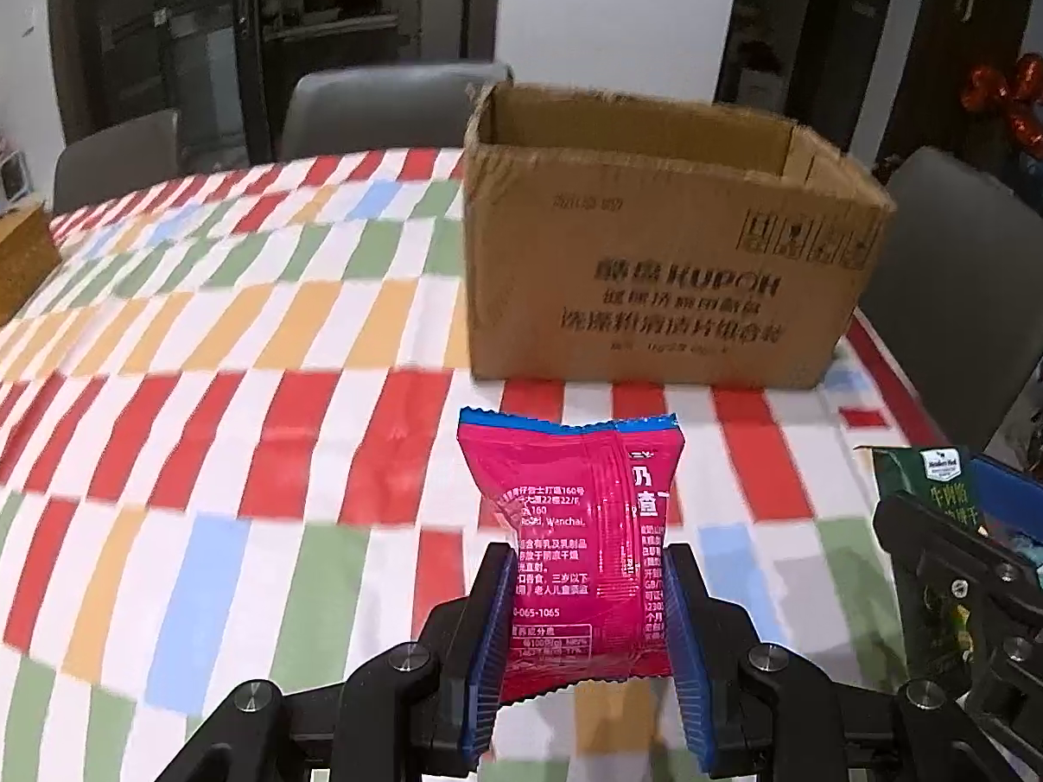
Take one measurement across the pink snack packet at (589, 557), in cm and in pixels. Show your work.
Real size ≈ 6.1 cm
Endpoints: (568, 426), (610, 678)
Apparent size = √((610 − 568)² + (678 − 426)²) = 255 px
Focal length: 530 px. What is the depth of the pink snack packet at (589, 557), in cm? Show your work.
Distance = focal length × real size ÷ apparent size = 530 × 6.1 ÷ 255 = 12.7 cm
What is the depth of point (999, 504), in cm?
13.7
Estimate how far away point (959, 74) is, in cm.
157.8
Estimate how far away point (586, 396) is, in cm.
32.2
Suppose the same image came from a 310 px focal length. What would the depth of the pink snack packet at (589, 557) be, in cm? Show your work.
Distance = focal length × real size ÷ apparent size = 310 × 6.1 ÷ 255 = 7.4 cm
